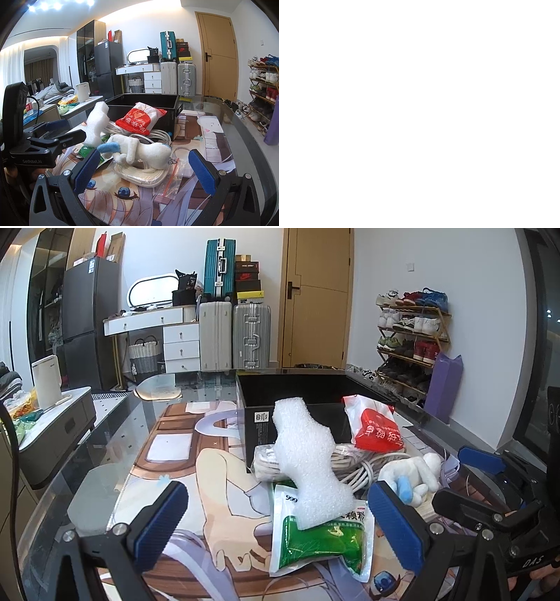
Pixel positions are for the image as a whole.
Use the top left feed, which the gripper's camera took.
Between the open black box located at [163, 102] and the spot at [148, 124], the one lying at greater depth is the open black box located at [163, 102].
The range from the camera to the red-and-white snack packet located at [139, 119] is 17.3 centimeters.
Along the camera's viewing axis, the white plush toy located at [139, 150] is 13.4 centimeters out.
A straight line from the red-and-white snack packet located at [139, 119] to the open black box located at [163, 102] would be 15.9 centimeters long.
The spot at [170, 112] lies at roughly 19.8 centimeters from the camera.
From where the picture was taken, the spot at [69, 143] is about 11.2 centimeters away.
